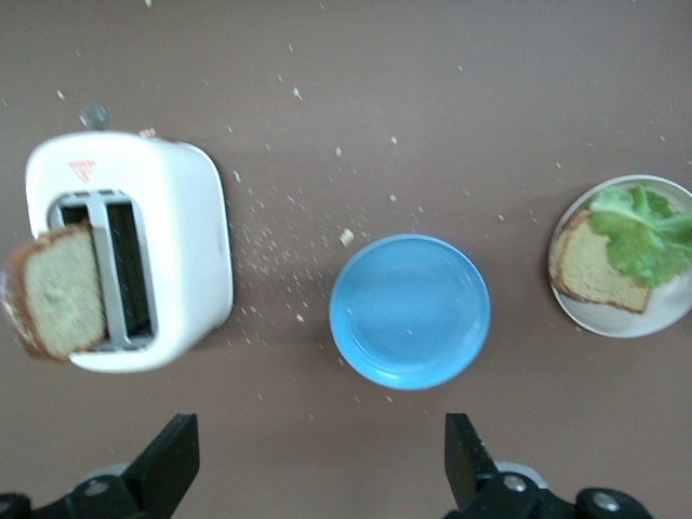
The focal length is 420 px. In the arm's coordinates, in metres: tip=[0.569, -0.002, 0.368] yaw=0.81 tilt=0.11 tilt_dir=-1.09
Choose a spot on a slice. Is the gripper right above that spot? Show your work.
Slice: pixel (49, 281)
Going straight down, the gripper lands at: (351, 259)
Error right in the picture ≈ -0.234 m
Error up in the picture ≈ 0.020 m, ignoring height (the point only appears below the landing spot because of the viewpoint)
Picture right, in the arm's axes = (cos(yaw), sin(yaw)) = (cos(0.81), sin(0.81)) = (0.689, 0.724)
Picture up, in the arm's axes = (-sin(yaw), cos(yaw)) = (-0.724, 0.689)
Move = error right × picture right + error up × picture up = -0.234 × (0.689, 0.724) + 0.020 × (-0.724, 0.689) = (-0.176, -0.156) m
New position = tip + move = (0.569, -0.002) + (-0.176, -0.156) = (0.393, -0.158) m
Distance to move = √((-0.176)² + (-0.156)²) = 0.235 m
Lined up (within 0.02 m)? 0.235 ≥ 0.02, so no
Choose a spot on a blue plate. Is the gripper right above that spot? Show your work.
Blue plate: pixel (409, 305)
Going straight down, the gripper lands at: (351, 259)
Error right in the picture ≈ 0.073 m
Error up in the picture ≈ -0.065 m
Picture right, in the arm's axes = (cos(yaw), sin(yaw)) = (cos(0.81), sin(0.81)) = (0.689, 0.724)
Picture up, in the arm's axes = (-sin(yaw), cos(yaw)) = (-0.724, 0.689)
Move = error right × picture right + error up × picture up = 0.073 × (0.689, 0.724) + (-0.065) × (-0.724, 0.689) = (0.097, 0.008) m
New position = tip + move = (0.569, -0.002) + (0.097, 0.008) = (0.666, 0.006) m
Distance to move = √(0.097² + 0.008²) = 0.097 m
Lined up (within 0.02 m)? 0.097 ≥ 0.02, so no
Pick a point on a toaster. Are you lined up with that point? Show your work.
Toaster: pixel (149, 194)
Going straight down, the gripper lands at: (351, 259)
Error right in the picture ≈ -0.170 m
Error up in the picture ≈ 0.086 m
Picture right, in the arm's axes = (cos(yaw), sin(yaw)) = (cos(0.81), sin(0.81)) = (0.689, 0.724)
Picture up, in the arm's axes = (-sin(yaw), cos(yaw)) = (-0.724, 0.689)
Move = error right × picture right + error up × picture up = -0.170 × (0.689, 0.724) + 0.086 × (-0.724, 0.689) = (-0.179, -0.064) m
New position = tip + move = (0.569, -0.002) + (-0.179, -0.064) = (0.390, -0.066) m
Distance to move = √((-0.179)² + (-0.064)²) = 0.190 m
Lined up (within 0.02 m)? 0.190 ≥ 0.02, so no
